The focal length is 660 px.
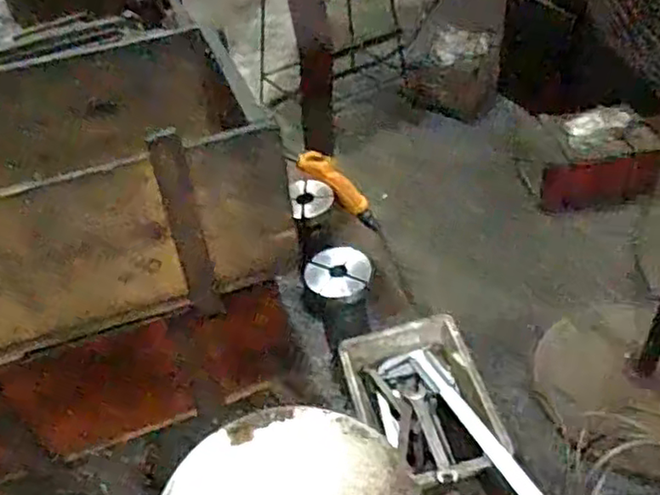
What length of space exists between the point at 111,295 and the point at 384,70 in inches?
81.50

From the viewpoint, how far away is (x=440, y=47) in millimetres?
2445

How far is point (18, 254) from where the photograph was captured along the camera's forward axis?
0.501m

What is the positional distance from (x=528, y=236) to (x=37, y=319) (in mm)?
1667

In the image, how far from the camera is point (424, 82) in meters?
2.412

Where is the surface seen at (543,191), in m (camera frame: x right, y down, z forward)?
(0.632, -0.165, 1.947)

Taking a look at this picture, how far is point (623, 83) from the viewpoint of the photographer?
2000 millimetres

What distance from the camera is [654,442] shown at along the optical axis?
1231 mm

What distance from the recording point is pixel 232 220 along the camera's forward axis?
0.536 metres

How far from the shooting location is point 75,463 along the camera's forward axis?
645 mm

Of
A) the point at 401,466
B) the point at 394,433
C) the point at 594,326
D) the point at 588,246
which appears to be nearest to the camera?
the point at 401,466

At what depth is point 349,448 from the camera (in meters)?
0.497

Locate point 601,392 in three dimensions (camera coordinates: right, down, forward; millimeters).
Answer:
(615, 328, 1492)

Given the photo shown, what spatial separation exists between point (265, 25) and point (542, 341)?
1.784m

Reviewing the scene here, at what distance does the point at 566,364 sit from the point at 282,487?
126.8 centimetres

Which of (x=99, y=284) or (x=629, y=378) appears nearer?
(x=99, y=284)

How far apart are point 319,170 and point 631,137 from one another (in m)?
1.395

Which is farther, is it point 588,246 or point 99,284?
point 588,246

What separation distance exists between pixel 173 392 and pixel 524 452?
0.958 metres

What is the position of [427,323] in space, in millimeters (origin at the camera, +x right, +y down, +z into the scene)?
(104, 81, 705)

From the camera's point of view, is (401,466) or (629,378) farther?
(629,378)

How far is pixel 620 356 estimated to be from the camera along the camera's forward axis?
1545mm

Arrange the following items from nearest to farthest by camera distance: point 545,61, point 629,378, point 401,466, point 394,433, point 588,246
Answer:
point 401,466 < point 394,433 < point 629,378 < point 588,246 < point 545,61
